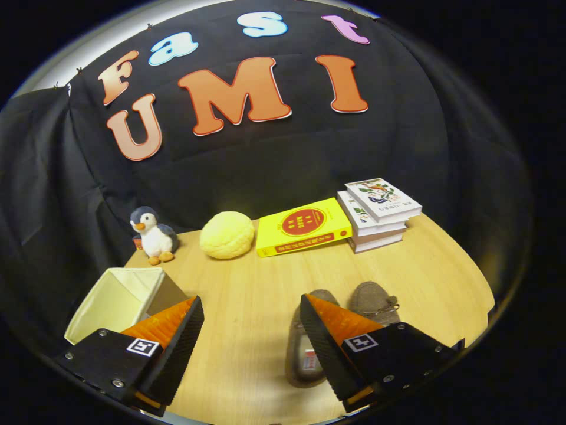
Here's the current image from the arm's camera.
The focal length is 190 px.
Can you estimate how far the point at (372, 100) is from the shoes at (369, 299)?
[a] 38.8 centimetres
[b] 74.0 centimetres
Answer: b
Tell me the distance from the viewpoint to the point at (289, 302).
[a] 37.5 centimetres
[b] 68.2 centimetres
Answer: a
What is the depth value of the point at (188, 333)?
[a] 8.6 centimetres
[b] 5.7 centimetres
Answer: a
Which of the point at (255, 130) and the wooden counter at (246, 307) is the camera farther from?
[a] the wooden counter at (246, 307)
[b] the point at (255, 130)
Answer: b
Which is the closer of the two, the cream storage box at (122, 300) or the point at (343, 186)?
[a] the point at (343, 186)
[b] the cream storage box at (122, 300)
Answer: b
